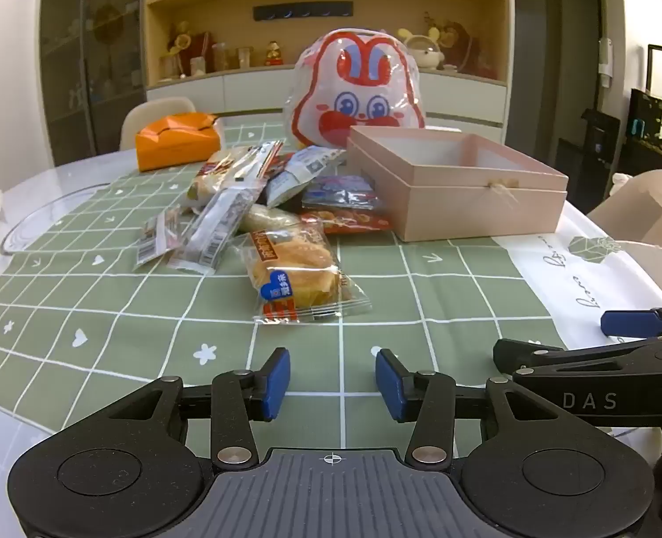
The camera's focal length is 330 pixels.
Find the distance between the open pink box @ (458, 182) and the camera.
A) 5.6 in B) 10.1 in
B) 10.1 in

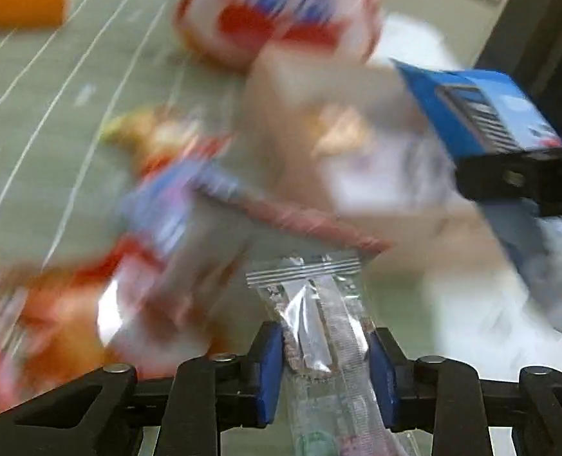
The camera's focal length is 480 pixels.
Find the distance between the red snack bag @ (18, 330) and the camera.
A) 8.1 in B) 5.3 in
A) 8.1 in

